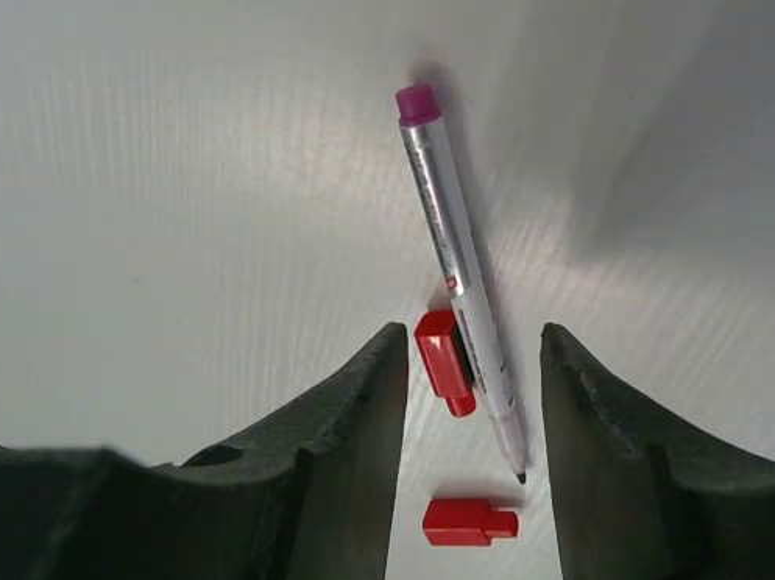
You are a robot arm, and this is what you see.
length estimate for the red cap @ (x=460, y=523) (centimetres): 3.6
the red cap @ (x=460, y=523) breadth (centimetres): 1.6
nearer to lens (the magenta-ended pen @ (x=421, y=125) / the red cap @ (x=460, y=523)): magenta-ended pen
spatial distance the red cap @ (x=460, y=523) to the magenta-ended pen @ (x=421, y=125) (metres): 0.148
